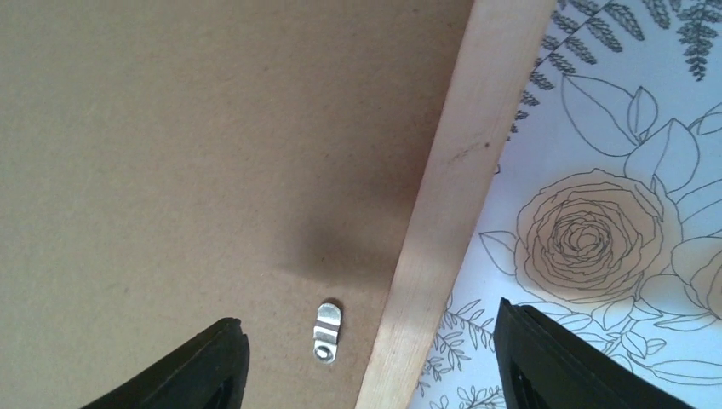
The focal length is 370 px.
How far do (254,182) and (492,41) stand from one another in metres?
0.078

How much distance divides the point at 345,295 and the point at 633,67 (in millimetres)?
99

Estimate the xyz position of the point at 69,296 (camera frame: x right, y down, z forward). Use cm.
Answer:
(-12.2, 3.7, 15.1)

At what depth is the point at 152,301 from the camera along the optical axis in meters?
0.140

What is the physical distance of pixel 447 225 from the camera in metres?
0.087

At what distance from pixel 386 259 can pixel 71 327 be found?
0.475 ft

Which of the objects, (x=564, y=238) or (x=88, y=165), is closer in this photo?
(x=564, y=238)

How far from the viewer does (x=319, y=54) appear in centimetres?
9.8

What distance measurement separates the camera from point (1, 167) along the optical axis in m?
0.139

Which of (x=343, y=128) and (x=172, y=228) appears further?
(x=172, y=228)

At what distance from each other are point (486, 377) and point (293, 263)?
2.91 inches

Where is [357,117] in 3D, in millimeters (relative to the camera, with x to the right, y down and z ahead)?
(-1, -25, 100)

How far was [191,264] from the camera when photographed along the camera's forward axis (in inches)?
5.14

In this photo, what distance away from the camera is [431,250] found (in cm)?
9.0

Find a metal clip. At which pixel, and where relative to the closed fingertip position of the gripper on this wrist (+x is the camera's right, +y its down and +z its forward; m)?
[328, 331], offset (-0.014, 0.008, 0.029)

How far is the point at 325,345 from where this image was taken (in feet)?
0.417

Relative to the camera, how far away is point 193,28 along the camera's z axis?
10.6cm

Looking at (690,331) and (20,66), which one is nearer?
(690,331)
